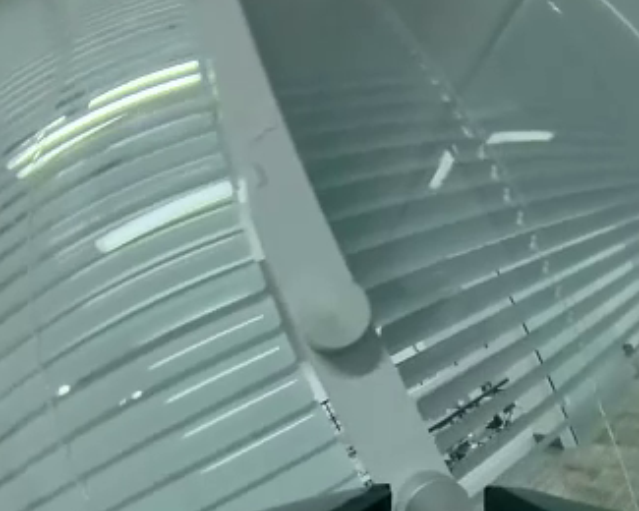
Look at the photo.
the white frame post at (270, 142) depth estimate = 0.182 m
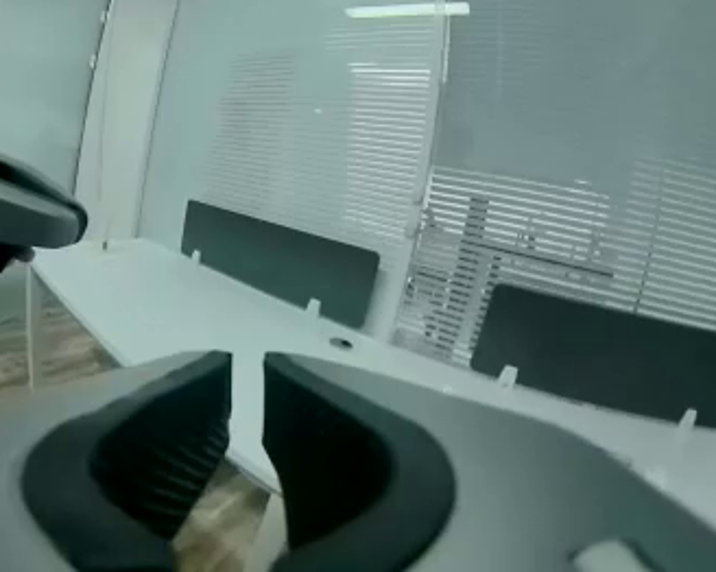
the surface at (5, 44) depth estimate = 0.901 m
